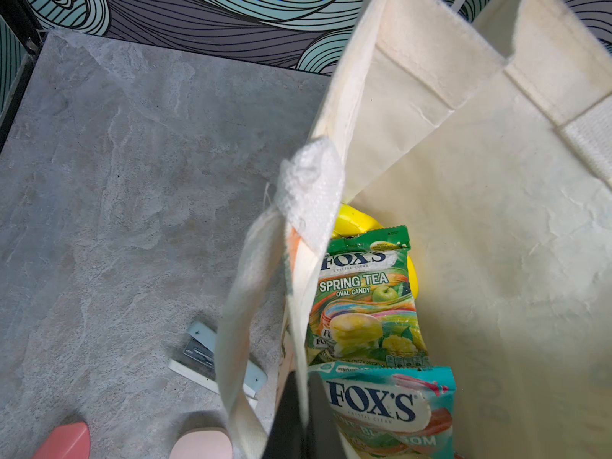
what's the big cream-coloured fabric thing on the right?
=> a cloth tote bag
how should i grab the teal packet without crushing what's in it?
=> gently pinch its top edge
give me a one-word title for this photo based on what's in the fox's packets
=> candy
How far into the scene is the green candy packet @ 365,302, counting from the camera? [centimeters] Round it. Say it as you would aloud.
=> twenty-six centimetres
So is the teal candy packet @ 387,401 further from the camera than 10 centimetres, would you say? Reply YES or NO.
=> YES
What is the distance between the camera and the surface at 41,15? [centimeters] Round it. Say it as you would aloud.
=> forty-one centimetres
